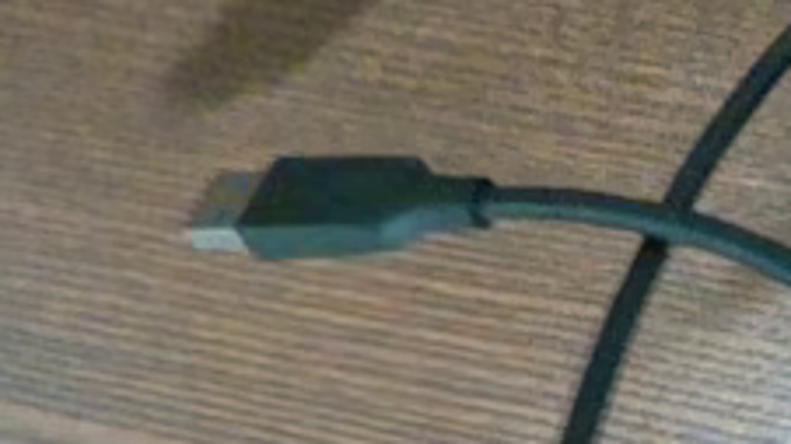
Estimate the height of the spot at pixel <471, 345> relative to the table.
around 0.0 inches

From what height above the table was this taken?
around 7.2 inches

